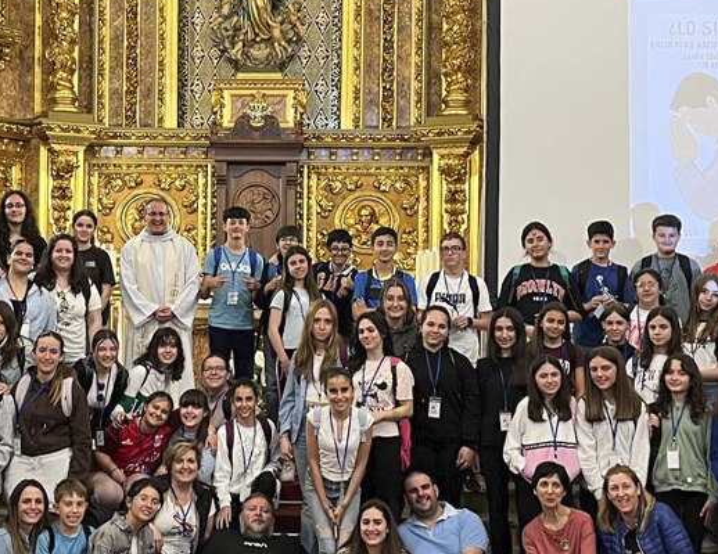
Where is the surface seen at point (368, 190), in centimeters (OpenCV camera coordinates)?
(8, -85, 1484)

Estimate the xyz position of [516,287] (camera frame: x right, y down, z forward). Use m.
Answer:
(0.90, 0.06, 8.69)

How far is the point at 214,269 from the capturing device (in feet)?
29.3

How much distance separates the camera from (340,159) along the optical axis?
48.6 ft

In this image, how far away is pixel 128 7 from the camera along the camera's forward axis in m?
15.3

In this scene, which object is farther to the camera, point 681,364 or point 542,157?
point 542,157

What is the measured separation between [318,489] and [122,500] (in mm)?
1008

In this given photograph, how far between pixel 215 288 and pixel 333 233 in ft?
2.97

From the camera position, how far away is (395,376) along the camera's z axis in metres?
7.59

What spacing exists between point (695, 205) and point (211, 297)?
10.8 ft

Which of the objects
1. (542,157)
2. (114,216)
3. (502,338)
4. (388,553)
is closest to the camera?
(388,553)

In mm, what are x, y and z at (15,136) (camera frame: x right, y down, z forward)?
(-3342, -1377, 14397)

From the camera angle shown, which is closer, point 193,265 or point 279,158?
point 193,265

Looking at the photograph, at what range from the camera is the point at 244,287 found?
29.1 ft

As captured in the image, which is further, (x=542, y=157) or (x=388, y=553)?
(x=542, y=157)

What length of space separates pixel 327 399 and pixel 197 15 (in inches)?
352

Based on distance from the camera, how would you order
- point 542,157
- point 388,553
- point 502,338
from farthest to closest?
1. point 542,157
2. point 502,338
3. point 388,553

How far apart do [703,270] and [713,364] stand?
1.50m

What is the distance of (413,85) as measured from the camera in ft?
49.9

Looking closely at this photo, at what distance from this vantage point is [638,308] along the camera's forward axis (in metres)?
8.39

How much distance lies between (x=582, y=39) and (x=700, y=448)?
3.74 metres

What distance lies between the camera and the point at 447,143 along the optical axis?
577 inches

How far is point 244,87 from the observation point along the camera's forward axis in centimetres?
1499
